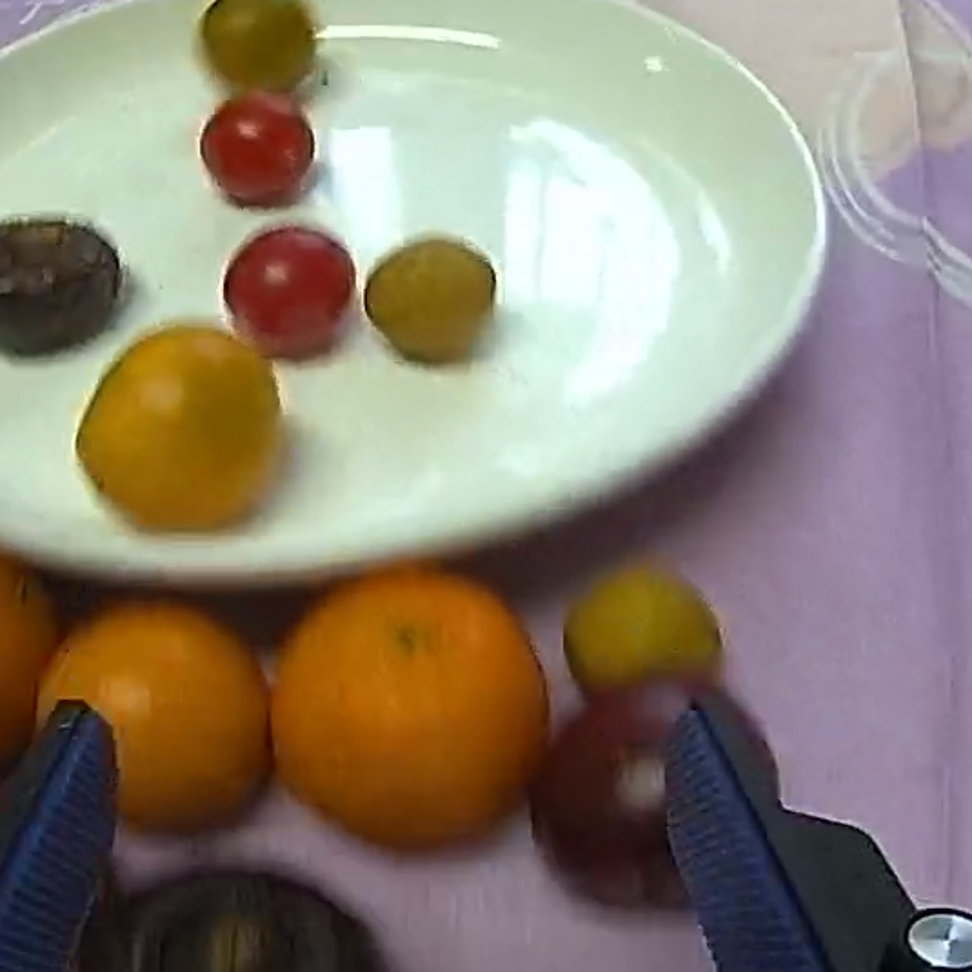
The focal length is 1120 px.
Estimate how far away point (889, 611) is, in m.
0.203
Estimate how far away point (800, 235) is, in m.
0.239
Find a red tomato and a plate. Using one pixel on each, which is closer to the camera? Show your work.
Red tomato: at (293, 286), depth ≈ 24.2 cm
Plate: at (625, 169), depth ≈ 29.7 cm
Compare the depths: 24.2 < 29.7
Answer: red tomato
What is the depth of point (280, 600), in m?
0.218
